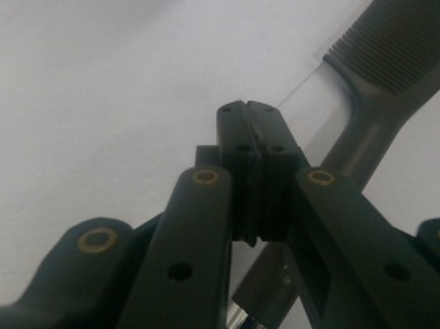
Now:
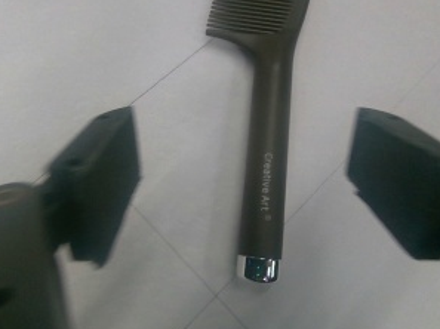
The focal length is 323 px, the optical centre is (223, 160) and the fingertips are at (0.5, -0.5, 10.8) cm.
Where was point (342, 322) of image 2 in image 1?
out of view
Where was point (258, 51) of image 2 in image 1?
[366, 102]
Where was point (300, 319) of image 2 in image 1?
out of view
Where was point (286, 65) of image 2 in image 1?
[390, 130]
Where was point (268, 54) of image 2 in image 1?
[374, 109]
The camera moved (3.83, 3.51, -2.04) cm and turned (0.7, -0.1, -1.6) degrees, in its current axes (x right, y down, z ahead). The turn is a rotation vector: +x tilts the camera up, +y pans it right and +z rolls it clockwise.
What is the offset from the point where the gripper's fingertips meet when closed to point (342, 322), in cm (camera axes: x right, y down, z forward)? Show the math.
In image 1: out of view, so can't triangulate
Depth by eye ≈ 15.0 cm
Right of the camera = (x − centre x) × depth / focal length = (342 − 223) × 15.0 / 323 = 5.5 cm
Down from the camera = (y − centre y) × depth / focal length = (322 − 160) × 15.0 / 323 = 7.5 cm
Offset = (right, down, depth) − fingertips = (5.5, 7.5, 15.0) − (0.5, -0.5, 10.8) = (5.0, 8.0, 4.2) cm
If I closed now, would that point be between the fingertips? no
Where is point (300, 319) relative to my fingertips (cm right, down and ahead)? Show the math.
In image 1: out of view, so can't triangulate
Depth by eye ≈ 14.8 cm
Right of the camera = (x − centre x) × depth / focal length = (300 − 223) × 14.8 / 323 = 3.5 cm
Down from the camera = (y − centre y) × depth / focal length = (319 − 160) × 14.8 / 323 = 7.3 cm
Offset = (right, down, depth) − fingertips = (3.5, 7.3, 14.8) − (0.5, -0.5, 10.8) = (3.0, 7.8, 4.0) cm
If I closed now, would that point be between the fingertips? no
